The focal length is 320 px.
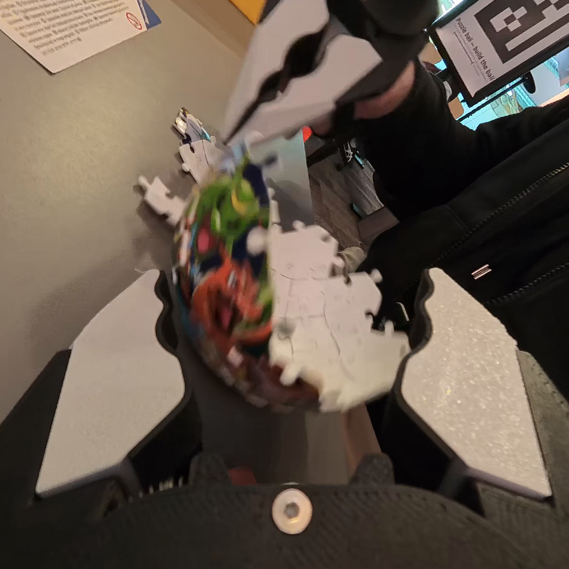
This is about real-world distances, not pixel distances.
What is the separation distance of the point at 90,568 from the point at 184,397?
0.031m

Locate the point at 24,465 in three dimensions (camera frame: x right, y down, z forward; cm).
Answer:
(-4.8, 3.3, 6.0)

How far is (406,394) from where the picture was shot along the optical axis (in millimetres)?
70

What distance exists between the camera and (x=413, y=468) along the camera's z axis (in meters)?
0.068

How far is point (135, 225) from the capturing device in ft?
0.567

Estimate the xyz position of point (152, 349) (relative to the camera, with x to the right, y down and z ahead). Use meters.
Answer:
(-0.034, 0.017, 0.084)

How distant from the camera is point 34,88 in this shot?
16.1cm

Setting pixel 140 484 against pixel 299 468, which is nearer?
pixel 140 484

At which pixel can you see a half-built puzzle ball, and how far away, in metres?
[242, 300], 0.115 metres

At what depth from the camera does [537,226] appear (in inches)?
10.79

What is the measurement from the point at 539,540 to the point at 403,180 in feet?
1.305

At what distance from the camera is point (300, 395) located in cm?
12.9

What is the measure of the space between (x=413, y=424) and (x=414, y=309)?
0.262 m

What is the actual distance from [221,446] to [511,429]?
134 millimetres

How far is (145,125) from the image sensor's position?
0.686 feet

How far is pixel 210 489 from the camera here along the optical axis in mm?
51

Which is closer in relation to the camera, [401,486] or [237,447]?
[401,486]

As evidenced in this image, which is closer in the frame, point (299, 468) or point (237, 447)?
point (237, 447)

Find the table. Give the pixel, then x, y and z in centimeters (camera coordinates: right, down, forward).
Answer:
(71, 170), at (-10.2, -5.5, 15.8)
